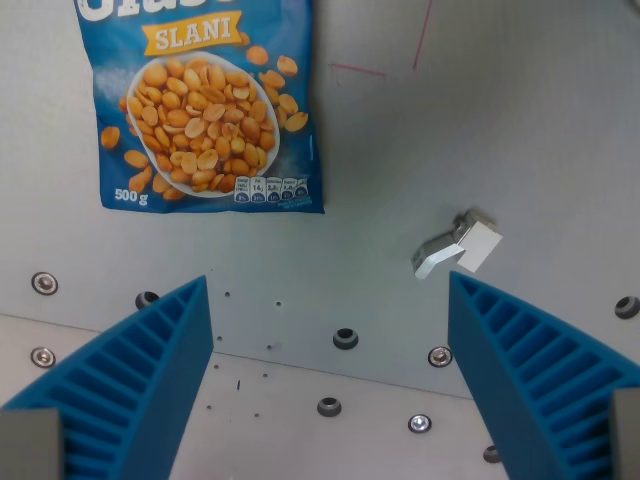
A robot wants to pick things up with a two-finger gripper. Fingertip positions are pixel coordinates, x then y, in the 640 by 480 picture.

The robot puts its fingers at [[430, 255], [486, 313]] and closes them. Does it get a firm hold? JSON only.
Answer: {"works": false, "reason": "finger_hits_object"}

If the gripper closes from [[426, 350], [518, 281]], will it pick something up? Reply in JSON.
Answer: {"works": false, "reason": "misses"}

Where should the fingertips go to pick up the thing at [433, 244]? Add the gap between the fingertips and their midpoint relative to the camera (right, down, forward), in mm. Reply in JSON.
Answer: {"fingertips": [[438, 202], [475, 283]], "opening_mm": 66, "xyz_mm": [90, -1, 404]}

